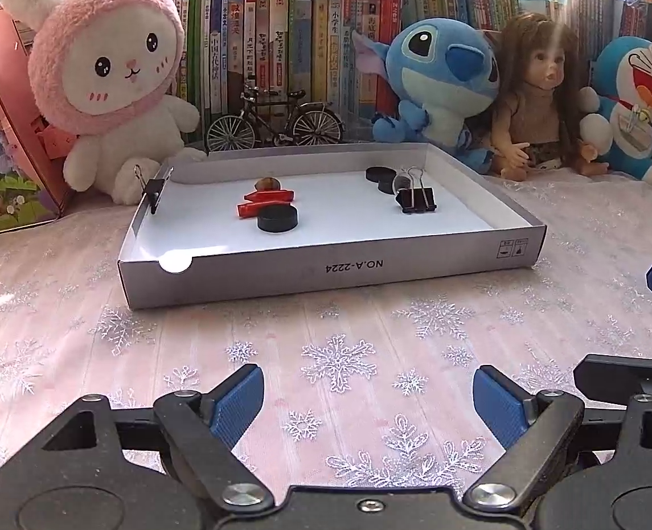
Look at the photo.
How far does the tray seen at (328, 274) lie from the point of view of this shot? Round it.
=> The tray seen at (328, 274) sits about 11 inches away.
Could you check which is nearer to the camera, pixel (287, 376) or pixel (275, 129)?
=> The closer one is pixel (287, 376).
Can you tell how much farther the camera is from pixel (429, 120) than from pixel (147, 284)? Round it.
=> Roughly 9 inches.
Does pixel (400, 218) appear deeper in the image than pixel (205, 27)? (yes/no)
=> no
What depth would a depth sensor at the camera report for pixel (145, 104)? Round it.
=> The depth is 15 inches.
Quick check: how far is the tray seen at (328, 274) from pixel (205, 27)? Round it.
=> Looks like 16 inches.
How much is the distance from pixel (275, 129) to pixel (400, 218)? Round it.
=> Approximately 10 inches.
